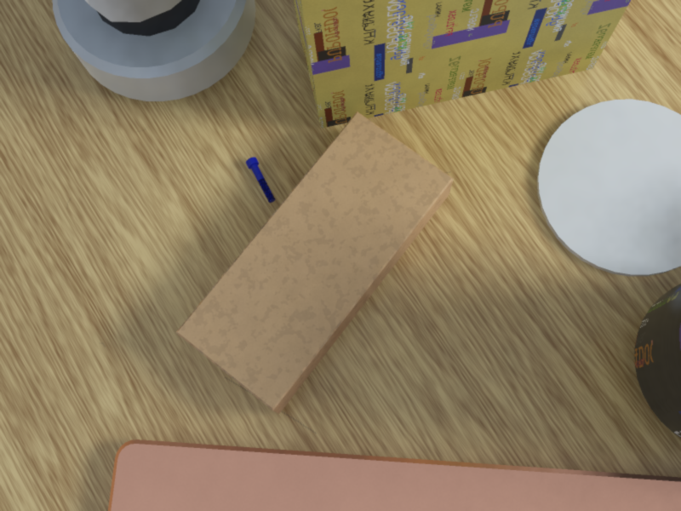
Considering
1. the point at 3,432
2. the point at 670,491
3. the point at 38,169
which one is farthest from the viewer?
the point at 38,169

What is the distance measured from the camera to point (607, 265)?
0.400 metres

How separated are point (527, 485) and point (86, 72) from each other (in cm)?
31.6

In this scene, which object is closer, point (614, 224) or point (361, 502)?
point (361, 502)

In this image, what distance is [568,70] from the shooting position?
425mm

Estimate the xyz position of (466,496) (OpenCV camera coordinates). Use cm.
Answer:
(5.8, 11.1, 36.8)

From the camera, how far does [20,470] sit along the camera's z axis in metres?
0.391

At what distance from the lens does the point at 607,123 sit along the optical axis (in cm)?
41.9

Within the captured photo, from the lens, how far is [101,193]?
42.5cm

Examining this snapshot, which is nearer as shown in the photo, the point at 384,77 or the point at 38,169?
the point at 384,77

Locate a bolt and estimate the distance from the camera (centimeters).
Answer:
(260, 177), 41.8 centimeters

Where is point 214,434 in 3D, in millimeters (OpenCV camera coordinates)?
(-62, 88, 391)

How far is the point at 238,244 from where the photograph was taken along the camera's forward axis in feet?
1.360

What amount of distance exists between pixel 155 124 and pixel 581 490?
284mm

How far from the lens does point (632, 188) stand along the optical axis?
0.409 m

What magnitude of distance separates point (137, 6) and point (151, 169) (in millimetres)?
99

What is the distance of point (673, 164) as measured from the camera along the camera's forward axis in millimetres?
411

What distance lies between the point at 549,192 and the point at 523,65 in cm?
6.6
